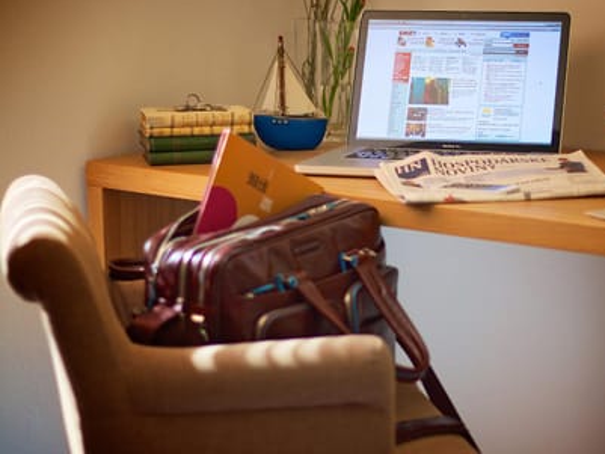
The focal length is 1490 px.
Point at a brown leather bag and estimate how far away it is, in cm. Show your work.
Pixel: (275, 282)
Edge pixels: (115, 273), (396, 282)
Size in the image = sqrt((396 - 115)^2 + (282 - 273)^2) = 281 px
Physical size ≈ 38.4 cm
Depth = focal length * physical size / size in the image = 1490 * 38.4 / 281 = 203.6 cm
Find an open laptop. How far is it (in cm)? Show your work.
Pixel: (453, 86)
Edge pixels: (296, 165), (565, 56)
Size in the image = sqrt((565 - 296)^2 + (165 - 56)^2) = 290 px
Physical size ≈ 50.5 cm
Depth = focal length * physical size / size in the image = 1490 * 50.5 / 290 = 259.5 cm
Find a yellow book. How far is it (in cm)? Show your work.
Pixel: (248, 186)
Edge pixels: (204, 195), (311, 180)
Size in the image = sqrt((311 - 204)^2 + (195 - 180)^2) = 108 px
Physical size ≈ 15.8 cm
Depth = focal length * physical size / size in the image = 1490 * 15.8 / 108 = 218.0 cm
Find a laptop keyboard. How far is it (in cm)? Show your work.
Pixel: (402, 153)
Edge pixels: (347, 154), (489, 153)
Size in the image = sqrt((489 - 347)^2 + (154 - 153)^2) = 142 px
Physical size ≈ 24.0 cm
Depth = focal length * physical size / size in the image = 1490 * 24.0 / 142 = 251.8 cm
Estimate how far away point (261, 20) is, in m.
2.895
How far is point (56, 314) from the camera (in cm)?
181.5
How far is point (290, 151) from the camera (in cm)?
264.6
